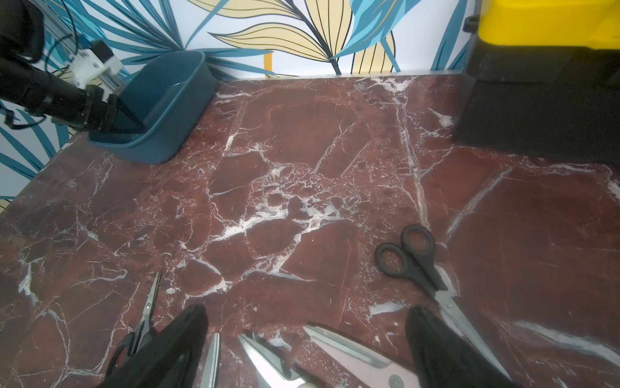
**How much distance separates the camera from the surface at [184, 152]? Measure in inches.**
roughly 16.0 inches

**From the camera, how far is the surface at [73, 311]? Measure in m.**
roughly 0.296 metres

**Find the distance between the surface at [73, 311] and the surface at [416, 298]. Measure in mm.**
roughly 436 millimetres

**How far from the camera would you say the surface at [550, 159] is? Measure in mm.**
roughly 249 millimetres

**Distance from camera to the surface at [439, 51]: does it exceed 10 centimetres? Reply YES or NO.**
YES

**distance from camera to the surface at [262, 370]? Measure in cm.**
roughly 21.1 centimetres

